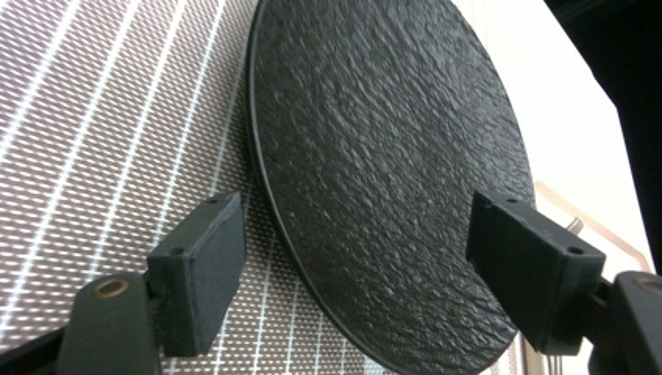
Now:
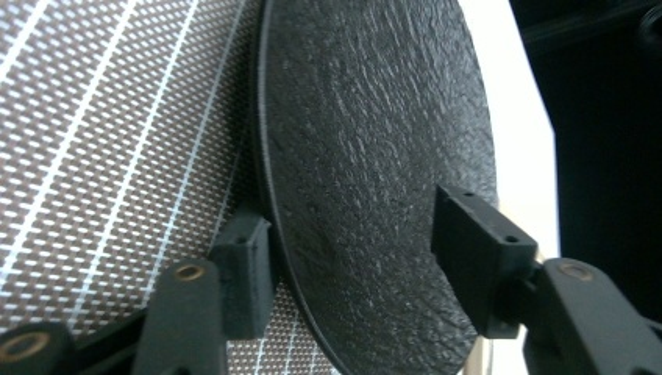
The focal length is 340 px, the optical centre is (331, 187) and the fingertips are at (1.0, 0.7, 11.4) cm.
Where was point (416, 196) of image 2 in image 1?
[434, 190]
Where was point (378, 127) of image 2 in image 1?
[383, 132]
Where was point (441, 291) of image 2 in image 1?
[475, 280]
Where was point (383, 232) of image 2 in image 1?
[399, 226]
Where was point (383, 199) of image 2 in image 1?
[396, 196]
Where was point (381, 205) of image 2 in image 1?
[395, 202]
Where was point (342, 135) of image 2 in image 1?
[344, 144]
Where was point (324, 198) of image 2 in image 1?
[330, 201]
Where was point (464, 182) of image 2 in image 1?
[491, 171]
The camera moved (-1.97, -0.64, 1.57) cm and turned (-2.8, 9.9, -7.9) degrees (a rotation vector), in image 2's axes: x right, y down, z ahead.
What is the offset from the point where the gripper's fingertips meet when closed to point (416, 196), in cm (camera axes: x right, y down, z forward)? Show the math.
In image 1: (434, 190)
Lens distortion: small
Without the rotation = (434, 190) rotated by (2.8, -9.9, 7.9) degrees = (372, 183)
Shift in x = 372 - 416 = -44 px
Pixels from centre = 372 - 331 = 41 px
Depth = (focal length * move right - pixels from centre * move ahead) / shift = (340 * (-1.97) - 41 * 1.57) / (-44) = (-669.8 - 64.37) / (-44) = -734.17 / (-44) = 16.7 cm
Right of the camera = (x - centre x) * depth / focal length = (416 - 331) * 16.7 / 340 = 4.2 cm
Down from the camera = (y - centre y) * depth / focal length = (196 - 187) * 16.7 / 340 = 0.4 cm
From the fingertips = (right, down, depth) - fingertips = (4.2, 0.4, 16.7) - (1.0, 0.7, 11.4) = (3.2, -0.3, 5.3) cm
Between the fingers? no
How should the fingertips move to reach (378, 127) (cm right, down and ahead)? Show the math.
In image 1: (383, 132)
Lens distortion: small
Without the rotation = (383, 132) rotated by (2.8, -9.9, 7.9) degrees = (332, 119)
Shift in x = 332 - 378 = -46 px
Pixels from centre = 332 - 331 = 1 px
Depth = (focal length * move right - pixels from centre * move ahead) / shift = (340 * (-1.97) - 1 * 1.57) / (-46) = (-669.8 - 1.57) / (-46) = -671.37 / (-46) = 14.6 cm
Right of the camera = (x - centre x) * depth / focal length = (378 - 331) * 14.6 / 340 = 2.0 cm
Down from the camera = (y - centre y) * depth / focal length = (127 - 187) * 14.6 / 340 = -2.6 cm
From the fingertips = (right, down, depth) - fingertips = (2.0, -2.6, 14.6) - (1.0, 0.7, 11.4) = (1.0, -3.3, 3.2) cm
Between the fingers? no
